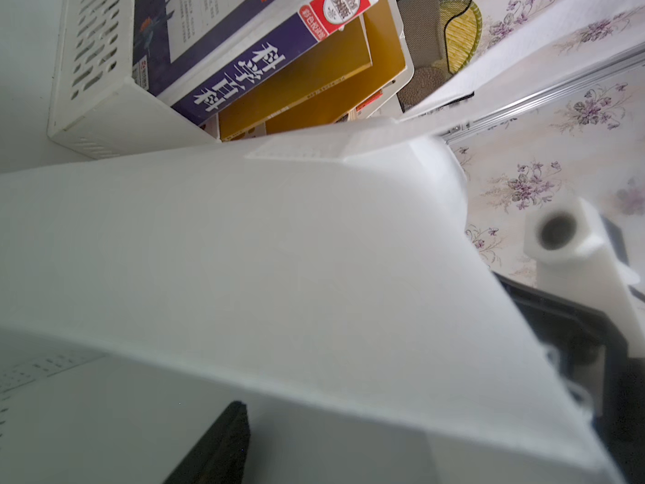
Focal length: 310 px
the perforated basket located at (107, 120) left/right of gripper: Left
end effector advance needed to reach the perforated basket located at (107, 120): 7 inches
